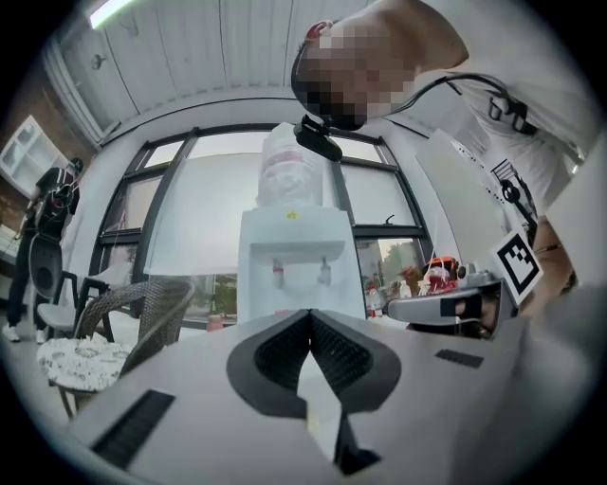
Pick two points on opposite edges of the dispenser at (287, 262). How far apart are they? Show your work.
Real span ≈ 29.9 cm
Opposite edges: (238, 265), (357, 259)
Span in the image = sqrt((357 - 238)^2 + (265 - 259)^2) = 119 px
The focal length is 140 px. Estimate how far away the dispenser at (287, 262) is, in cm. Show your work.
Depth = focal length * real span / span in the image = 140 * 29.9 / 119 = 35.2 cm
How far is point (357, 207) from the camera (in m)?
1.240
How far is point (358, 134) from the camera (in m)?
1.715
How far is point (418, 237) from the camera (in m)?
1.263
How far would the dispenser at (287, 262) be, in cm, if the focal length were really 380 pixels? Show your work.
Depth = focal length * real span / span in the image = 380 * 29.9 / 119 = 95.5 cm
